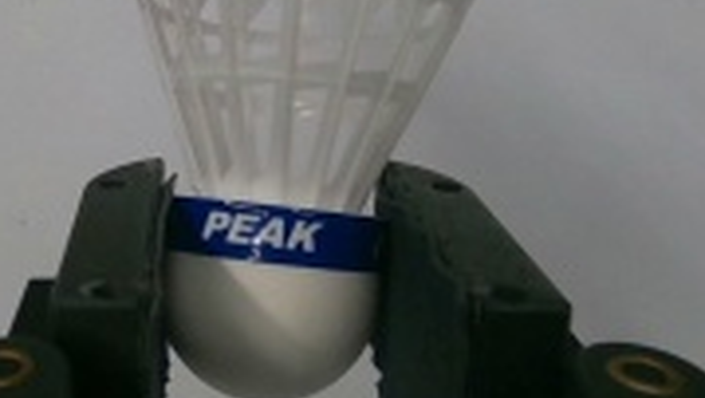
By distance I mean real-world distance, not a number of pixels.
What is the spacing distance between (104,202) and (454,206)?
34 millimetres

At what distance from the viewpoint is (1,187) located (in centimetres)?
22.5

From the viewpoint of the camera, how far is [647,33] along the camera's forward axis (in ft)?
0.807

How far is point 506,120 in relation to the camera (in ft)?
0.774

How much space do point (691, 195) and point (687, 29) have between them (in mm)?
47

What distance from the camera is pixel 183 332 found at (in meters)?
0.083

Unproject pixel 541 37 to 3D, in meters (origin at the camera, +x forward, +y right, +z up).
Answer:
(0.245, 0.049, 0.044)

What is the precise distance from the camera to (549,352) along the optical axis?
2.79 inches

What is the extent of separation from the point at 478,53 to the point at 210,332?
0.176 metres

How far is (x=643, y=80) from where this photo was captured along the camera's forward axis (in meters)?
0.241

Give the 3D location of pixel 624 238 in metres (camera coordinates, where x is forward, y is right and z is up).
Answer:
(0.226, 0.064, -0.009)

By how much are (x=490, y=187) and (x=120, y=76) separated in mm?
106

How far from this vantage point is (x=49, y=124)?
0.760ft

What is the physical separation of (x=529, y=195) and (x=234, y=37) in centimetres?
16.5

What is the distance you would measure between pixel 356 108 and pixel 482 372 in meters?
0.024

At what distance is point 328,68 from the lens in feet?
0.243

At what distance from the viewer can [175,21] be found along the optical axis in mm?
74

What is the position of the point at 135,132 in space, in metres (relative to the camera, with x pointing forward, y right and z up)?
(0.232, -0.061, 0.019)
